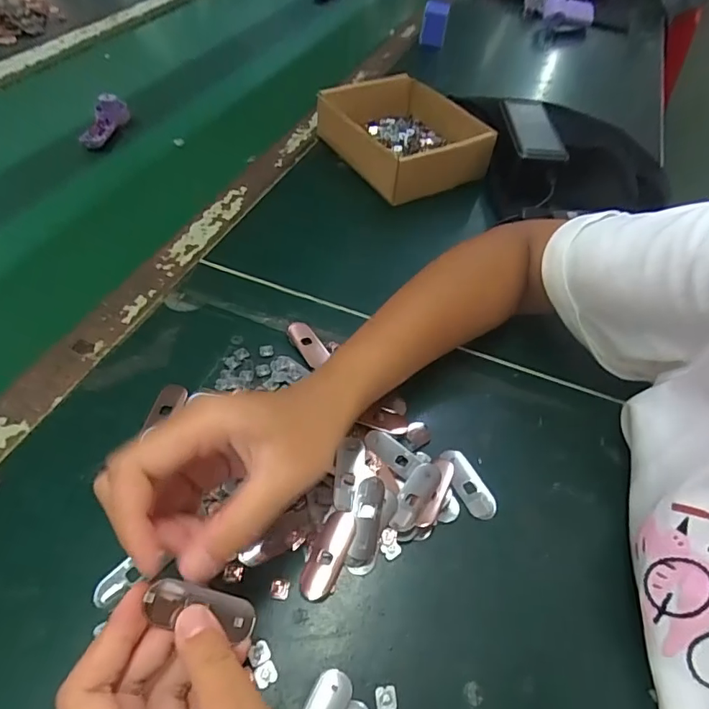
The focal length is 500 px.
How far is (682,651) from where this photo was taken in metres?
0.242

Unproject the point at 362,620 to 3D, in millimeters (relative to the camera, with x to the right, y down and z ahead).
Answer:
(4, 144, 269)

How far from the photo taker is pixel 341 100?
23.17 inches

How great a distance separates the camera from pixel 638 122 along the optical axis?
3.802 ft

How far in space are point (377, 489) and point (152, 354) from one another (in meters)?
0.199

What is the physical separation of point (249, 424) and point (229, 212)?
1.080 feet

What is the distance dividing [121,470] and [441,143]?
1.777 ft

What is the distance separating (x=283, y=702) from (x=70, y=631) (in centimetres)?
11.8

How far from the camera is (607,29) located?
972 millimetres

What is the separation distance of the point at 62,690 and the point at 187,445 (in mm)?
93

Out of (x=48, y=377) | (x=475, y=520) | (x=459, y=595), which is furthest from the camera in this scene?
(x=48, y=377)

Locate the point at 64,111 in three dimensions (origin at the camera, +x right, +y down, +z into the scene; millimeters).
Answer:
(-451, -379, 776)

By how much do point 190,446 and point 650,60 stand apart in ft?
4.217

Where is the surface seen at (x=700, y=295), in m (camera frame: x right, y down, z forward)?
(0.184, -0.031, 0.266)

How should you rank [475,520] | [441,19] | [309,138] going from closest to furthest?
[475,520] < [309,138] < [441,19]

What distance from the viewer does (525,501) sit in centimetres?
32.0

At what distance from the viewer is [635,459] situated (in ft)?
1.033

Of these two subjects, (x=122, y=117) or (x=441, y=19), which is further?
(x=441, y=19)

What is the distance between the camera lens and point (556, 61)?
0.934 metres

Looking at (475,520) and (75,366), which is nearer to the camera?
(475,520)

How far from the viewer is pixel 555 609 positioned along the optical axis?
0.908 feet

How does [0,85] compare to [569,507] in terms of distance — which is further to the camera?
[0,85]

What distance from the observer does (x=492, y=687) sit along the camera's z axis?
25.4cm
